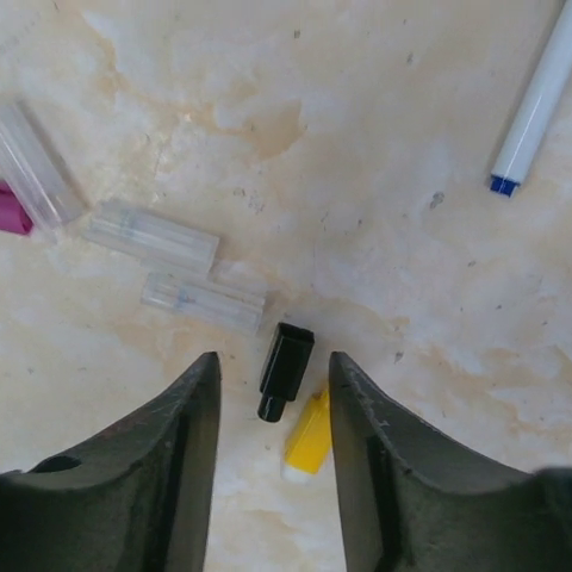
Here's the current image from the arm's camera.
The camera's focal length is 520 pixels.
[INFO] length (the tiny black cap at (291, 348)): 0.035 meters.
[INFO] width of the tiny black cap at (291, 348) in scene: 0.013 meters.
[INFO] camera-to-bare-tipped white pen at (526, 134) distance: 0.159 meters.
